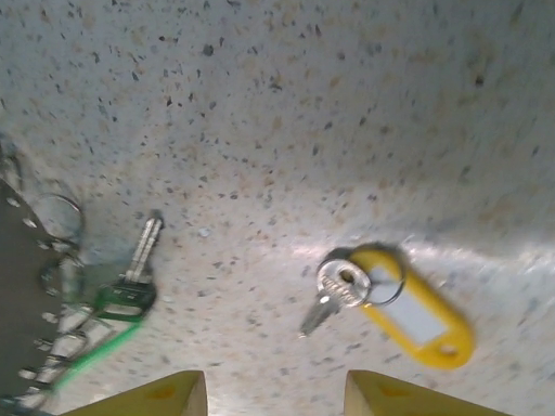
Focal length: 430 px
Quick one: tapping the yellow-tagged key at x=409, y=310 to move it nearer the green key at x=132, y=280. left or right side, as seen in the image? Format: JSON Answer: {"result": "right"}
To make the yellow-tagged key at x=409, y=310's bounding box enclose the green key at x=132, y=280 as well, do you extend it on the left or right side? Format: JSON Answer: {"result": "left"}
